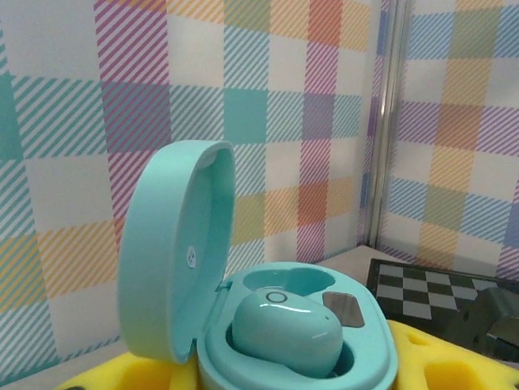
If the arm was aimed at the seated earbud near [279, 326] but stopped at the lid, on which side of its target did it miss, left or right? left
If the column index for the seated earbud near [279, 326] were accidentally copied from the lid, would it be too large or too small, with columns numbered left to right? too small
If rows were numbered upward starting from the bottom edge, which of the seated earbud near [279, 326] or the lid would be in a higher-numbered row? the lid
